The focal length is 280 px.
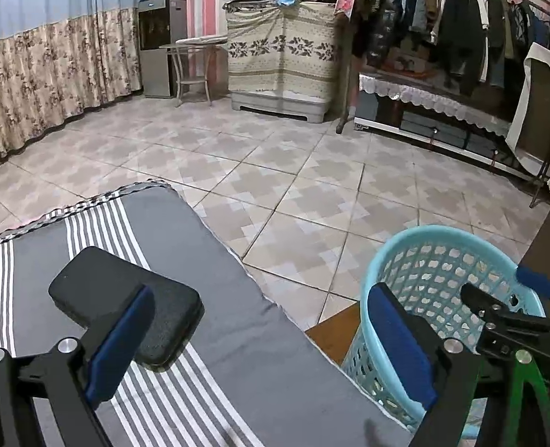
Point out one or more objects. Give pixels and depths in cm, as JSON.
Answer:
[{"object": "black flat case", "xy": [111, 275], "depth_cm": 24.1}, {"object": "grey striped tablecloth", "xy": [213, 401], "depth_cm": 18.1}]

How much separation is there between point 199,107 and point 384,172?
1539 millimetres

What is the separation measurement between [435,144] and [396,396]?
1989mm

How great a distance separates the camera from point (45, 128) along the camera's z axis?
1.721m

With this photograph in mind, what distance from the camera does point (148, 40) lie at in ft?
6.909

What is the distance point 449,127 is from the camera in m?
1.639

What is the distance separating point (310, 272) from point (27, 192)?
1.560 m

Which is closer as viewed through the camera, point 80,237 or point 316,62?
point 80,237

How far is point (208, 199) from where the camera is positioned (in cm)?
117.9

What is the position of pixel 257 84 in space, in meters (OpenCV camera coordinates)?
(-0.117, -0.999, 1.877)

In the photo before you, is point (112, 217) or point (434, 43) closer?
point (112, 217)

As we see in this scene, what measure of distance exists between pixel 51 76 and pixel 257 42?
1733 millimetres

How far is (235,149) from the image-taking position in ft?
5.080

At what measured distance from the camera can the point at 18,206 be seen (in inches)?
41.53

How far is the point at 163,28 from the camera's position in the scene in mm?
2006

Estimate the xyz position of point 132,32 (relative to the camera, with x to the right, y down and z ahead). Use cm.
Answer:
(-137.6, -186.8, 206.6)

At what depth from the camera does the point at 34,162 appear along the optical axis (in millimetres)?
1414
